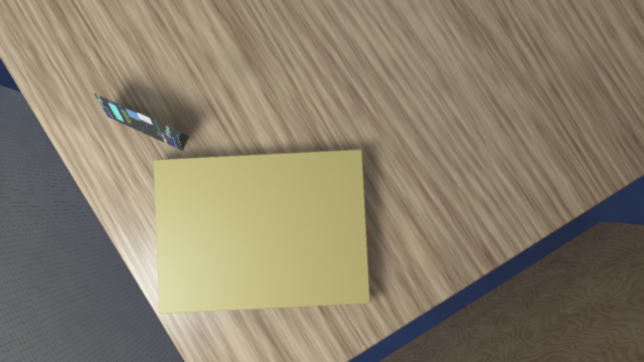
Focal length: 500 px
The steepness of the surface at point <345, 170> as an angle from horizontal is 0 degrees.
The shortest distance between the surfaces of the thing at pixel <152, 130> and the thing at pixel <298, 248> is 11 millimeters.
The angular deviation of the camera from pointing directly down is 2 degrees.
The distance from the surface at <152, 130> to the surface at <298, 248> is 209 millimeters.
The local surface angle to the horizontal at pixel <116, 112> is 71 degrees.
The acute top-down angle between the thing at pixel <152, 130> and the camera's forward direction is 65 degrees.
